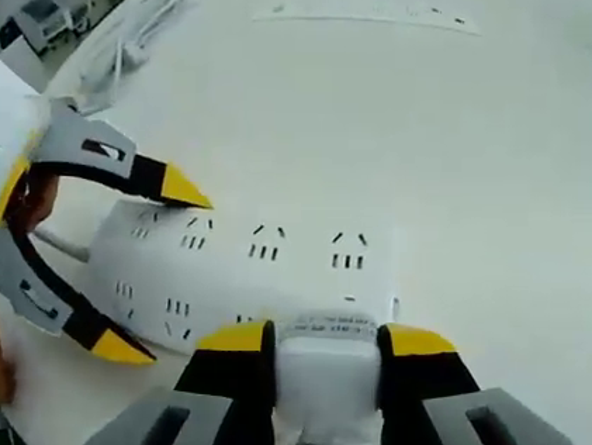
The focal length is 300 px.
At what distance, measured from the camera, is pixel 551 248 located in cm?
15.2

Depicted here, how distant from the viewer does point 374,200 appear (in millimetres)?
192

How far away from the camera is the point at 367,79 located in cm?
23.5

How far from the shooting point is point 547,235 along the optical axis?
15.6cm

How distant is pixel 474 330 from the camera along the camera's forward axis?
14.8cm

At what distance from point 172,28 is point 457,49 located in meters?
0.387

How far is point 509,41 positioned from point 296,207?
0.321 metres

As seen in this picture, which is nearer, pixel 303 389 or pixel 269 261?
pixel 303 389

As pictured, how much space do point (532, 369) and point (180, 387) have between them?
0.195 metres

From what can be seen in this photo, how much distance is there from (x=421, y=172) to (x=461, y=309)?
0.321ft

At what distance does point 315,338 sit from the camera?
91 mm

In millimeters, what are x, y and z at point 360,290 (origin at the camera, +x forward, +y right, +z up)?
(150, 33, -36)

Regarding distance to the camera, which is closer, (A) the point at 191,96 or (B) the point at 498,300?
(B) the point at 498,300

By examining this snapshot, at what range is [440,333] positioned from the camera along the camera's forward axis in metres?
0.153

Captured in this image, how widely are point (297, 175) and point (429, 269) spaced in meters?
0.110

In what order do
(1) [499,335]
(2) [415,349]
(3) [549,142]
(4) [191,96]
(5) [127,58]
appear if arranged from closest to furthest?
1. (2) [415,349]
2. (1) [499,335]
3. (3) [549,142]
4. (4) [191,96]
5. (5) [127,58]

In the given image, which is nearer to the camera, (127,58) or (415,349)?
(415,349)

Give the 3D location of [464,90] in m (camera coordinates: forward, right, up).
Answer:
(0.215, 0.149, 0.116)

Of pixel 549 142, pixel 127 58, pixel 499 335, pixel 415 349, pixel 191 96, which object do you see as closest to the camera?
pixel 415 349

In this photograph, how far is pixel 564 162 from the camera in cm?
17.1

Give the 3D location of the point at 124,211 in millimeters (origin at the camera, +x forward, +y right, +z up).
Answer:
(195, -128, 5)

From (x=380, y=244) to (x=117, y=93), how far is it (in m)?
0.354

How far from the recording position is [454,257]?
0.168m
